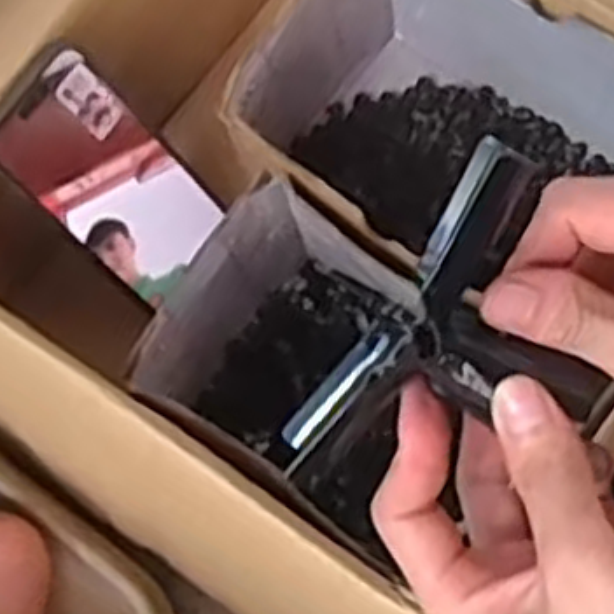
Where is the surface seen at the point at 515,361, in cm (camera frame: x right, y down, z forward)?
(6.4, 1.7, 35.0)

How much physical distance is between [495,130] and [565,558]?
0.38 m

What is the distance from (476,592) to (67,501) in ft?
1.00

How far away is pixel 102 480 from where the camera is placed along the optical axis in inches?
21.48

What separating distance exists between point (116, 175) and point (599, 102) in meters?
0.26

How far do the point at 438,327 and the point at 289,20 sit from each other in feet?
0.97

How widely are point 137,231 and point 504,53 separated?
0.22 metres

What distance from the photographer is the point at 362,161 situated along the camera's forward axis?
2.113 feet

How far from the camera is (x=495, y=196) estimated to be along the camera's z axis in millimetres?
355

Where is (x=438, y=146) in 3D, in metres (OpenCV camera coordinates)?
(0.074, -0.091, 0.655)

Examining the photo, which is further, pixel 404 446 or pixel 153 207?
pixel 153 207

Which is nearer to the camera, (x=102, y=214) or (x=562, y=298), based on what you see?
(x=562, y=298)

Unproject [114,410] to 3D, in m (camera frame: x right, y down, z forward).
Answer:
(-0.081, 0.044, 0.492)

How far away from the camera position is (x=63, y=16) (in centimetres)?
57.6

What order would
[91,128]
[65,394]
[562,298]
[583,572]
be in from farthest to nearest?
1. [91,128]
2. [65,394]
3. [562,298]
4. [583,572]

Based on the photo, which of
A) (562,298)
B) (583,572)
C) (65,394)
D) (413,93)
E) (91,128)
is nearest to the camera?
(583,572)

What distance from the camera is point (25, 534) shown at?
0.55 m

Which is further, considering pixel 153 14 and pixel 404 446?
pixel 153 14

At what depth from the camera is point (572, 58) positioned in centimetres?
59.0

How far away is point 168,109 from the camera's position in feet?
2.19

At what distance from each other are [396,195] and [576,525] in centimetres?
34.2

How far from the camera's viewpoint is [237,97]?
0.57 m

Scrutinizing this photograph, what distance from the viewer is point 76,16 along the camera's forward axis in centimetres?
57.9
